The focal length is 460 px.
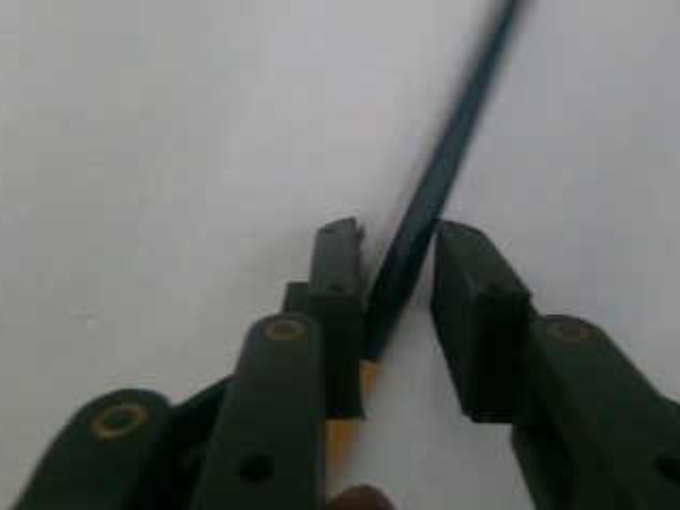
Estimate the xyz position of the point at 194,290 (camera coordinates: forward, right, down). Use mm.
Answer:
(112, -35, 8)

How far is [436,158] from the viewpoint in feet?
0.360

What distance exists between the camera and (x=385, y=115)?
11.0 cm

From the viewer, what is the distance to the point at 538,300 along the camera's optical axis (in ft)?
0.362

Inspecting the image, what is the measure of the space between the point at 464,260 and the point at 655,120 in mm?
69

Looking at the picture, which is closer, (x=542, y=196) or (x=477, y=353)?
(x=477, y=353)

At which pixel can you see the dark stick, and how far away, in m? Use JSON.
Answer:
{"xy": [438, 177], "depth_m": 0.109}

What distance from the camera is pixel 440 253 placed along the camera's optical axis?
3.66 inches

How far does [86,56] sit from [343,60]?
0.202ft

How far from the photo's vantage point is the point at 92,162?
0.367 feet

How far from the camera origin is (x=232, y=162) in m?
0.111

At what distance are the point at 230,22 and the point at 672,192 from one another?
0.114 meters

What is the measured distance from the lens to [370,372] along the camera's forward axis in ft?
0.362

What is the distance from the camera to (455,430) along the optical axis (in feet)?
0.366

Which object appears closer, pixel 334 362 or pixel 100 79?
pixel 334 362

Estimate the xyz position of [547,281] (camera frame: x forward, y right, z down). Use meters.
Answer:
(0.110, 0.050, 0.006)

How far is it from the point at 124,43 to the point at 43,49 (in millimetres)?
20
